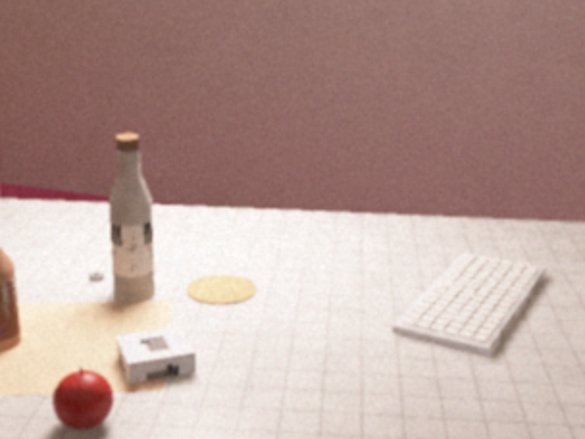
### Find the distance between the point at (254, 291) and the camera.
The point at (254, 291) sits 4 ft from the camera.

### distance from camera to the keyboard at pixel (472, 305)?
As far as I can tell, the keyboard at pixel (472, 305) is 4 ft from the camera.

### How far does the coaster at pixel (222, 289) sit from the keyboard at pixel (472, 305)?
From the keyboard at pixel (472, 305) to the coaster at pixel (222, 289) it is 1 ft.

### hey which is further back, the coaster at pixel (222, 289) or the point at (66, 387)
Given the coaster at pixel (222, 289) and the point at (66, 387), the farther one from the lens is the coaster at pixel (222, 289).

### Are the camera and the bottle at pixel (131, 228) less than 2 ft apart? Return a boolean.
false

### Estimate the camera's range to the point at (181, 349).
The point at (181, 349) lies at roughly 3 ft from the camera.

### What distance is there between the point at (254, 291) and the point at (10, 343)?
A straight line from the point at (254, 291) to the point at (10, 343) would be 1 ft long.

